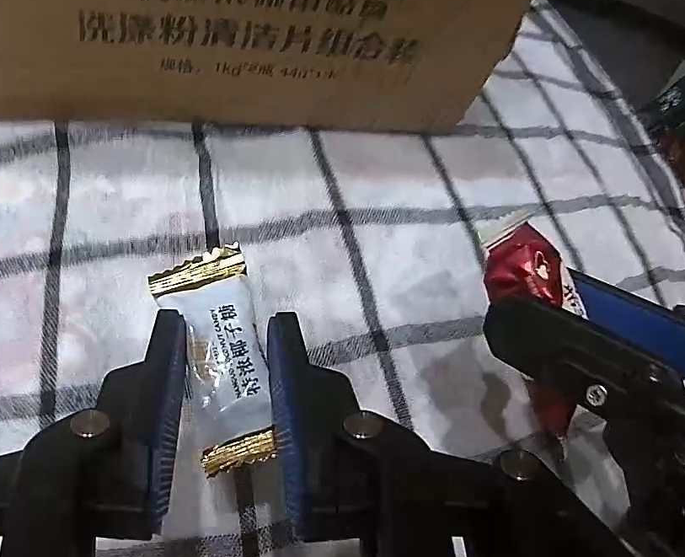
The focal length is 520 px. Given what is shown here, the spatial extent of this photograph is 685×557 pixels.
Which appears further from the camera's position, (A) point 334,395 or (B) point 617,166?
(B) point 617,166

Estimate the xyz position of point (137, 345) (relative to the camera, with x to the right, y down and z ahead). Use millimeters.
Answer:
(-65, 23, 159)

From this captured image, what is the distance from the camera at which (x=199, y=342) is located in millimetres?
124

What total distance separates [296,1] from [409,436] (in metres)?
0.146

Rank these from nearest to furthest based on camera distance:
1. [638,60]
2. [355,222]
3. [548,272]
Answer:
[548,272] → [355,222] → [638,60]

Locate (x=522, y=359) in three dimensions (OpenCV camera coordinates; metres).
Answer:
(0.044, 0.020, 0.119)

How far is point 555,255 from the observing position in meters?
0.133

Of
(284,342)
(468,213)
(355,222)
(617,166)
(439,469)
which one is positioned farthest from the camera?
(617,166)

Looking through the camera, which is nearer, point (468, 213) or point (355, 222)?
point (355, 222)

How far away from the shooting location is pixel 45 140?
0.576 feet

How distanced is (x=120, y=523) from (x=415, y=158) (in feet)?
0.690

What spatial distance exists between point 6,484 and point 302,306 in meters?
0.130

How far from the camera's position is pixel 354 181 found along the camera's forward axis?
223 mm

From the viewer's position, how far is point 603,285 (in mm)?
140

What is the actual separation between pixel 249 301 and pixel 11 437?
87 millimetres

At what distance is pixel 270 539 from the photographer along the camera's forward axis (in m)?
0.145

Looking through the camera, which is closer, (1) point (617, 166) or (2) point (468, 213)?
(2) point (468, 213)

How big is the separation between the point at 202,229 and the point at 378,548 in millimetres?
148

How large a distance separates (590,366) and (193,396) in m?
0.093

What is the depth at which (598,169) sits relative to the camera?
29.4 cm

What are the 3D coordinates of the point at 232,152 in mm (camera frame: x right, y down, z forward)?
(-45, -53, 209)

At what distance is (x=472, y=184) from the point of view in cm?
24.7

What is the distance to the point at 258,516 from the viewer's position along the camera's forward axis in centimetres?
14.7
